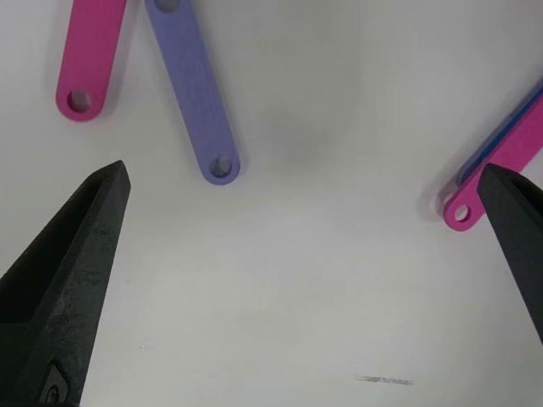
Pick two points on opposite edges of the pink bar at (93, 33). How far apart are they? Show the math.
True size ~ 1.9 cm
Endpoints: (68, 28), (118, 38)
Size in pixels = sqrt((118 - 68)**2 + (38 - 28)**2) = 51 px
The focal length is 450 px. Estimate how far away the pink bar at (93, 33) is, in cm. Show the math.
Distance = focal length * true size / size in pixels = 450 * 1.9 / 51 = 16.8 cm
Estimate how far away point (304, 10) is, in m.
0.200
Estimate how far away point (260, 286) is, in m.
0.225
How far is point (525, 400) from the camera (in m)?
0.287
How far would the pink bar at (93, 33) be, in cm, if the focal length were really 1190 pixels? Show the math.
Distance = focal length * true size / size in pixels = 1190 * 1.9 / 51 = 44.3 cm
